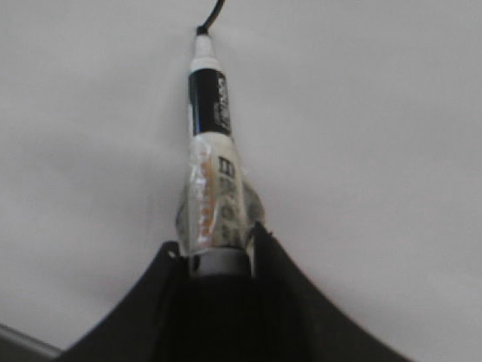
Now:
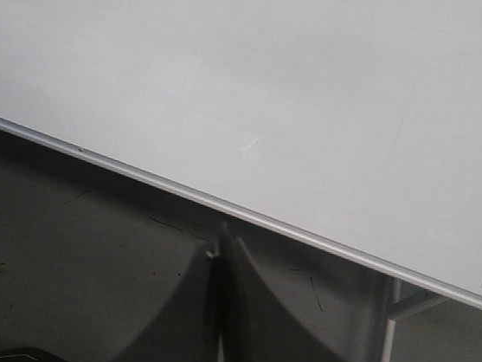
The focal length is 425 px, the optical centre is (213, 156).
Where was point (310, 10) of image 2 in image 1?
[301, 168]
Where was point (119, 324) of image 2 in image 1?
out of view
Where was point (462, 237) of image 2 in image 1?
out of view
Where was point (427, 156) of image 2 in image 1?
out of view
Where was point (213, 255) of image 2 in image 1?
on the gripper
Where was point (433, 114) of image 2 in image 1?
out of view
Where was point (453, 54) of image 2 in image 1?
out of view
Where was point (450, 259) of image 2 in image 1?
out of view
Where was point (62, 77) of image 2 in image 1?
out of view
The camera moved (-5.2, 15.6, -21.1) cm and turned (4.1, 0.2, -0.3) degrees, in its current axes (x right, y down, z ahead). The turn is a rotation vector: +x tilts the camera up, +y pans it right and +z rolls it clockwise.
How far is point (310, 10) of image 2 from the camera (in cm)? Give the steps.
In image 1: (301, 168)
Lens distortion: small
Corrected for the turn = (301, 168) rotated by (-4.1, -0.2, 0.3) degrees = (300, 199)
Parallax in y = 199 - 10 = 189 px
Pixels from centre = 199 - 156 = 43 px
Depth = (focal length * move down - pixels from centre * move ahead) / parallax = (425 * 15.6 - 43 * (-21.1)) / 189 = (6630 - (-907.3)) / 189 = 7537.3 / 189 = 39.9 cm
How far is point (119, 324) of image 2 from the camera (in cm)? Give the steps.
In image 1: out of view, so can't triangulate
Estimated depth ≈ 111.4 cm
